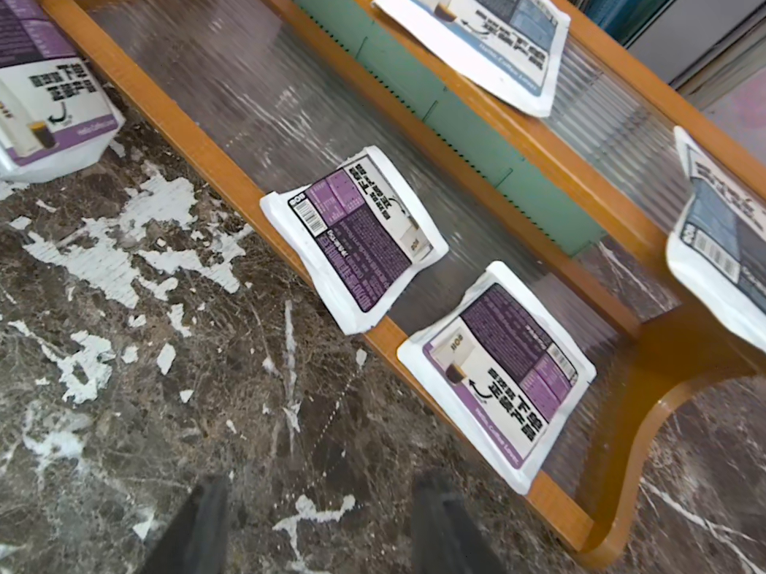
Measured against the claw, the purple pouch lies left.
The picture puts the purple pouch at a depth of 8.6 inches.
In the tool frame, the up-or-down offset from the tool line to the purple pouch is 1.8 inches up.
